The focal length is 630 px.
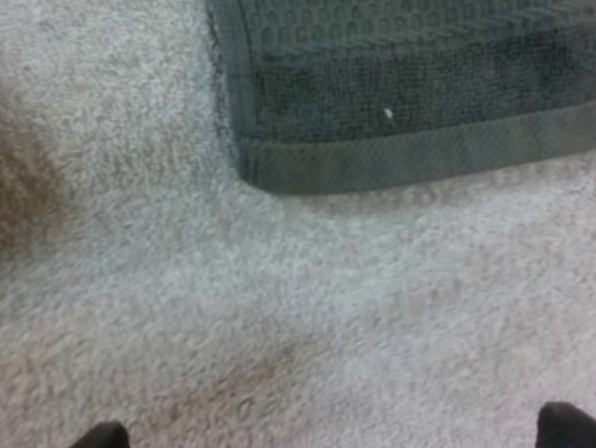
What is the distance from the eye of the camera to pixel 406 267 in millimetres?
216

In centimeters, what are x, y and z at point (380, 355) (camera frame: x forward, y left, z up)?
(21.5, -2.8, -4.5)

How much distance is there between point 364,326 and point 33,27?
136mm

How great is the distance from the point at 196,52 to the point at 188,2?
0.01 metres

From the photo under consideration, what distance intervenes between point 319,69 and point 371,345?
0.303 ft

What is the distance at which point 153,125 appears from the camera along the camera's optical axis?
19.1 cm

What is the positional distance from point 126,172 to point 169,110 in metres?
0.02

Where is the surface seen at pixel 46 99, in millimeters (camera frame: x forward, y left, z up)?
(183, 72, 35)

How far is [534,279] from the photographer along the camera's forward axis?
230mm

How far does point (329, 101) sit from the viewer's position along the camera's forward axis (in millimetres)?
202

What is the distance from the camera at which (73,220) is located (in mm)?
186

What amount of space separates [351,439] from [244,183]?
9.3 centimetres

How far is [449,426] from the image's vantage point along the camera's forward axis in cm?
22.3

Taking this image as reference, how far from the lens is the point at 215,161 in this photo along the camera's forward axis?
7.74 inches

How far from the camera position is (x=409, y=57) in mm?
208

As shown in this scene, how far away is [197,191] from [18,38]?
0.07 meters

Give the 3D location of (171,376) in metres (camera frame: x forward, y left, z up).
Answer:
(0.197, 0.039, -0.047)

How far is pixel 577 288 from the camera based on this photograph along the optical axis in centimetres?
23.5
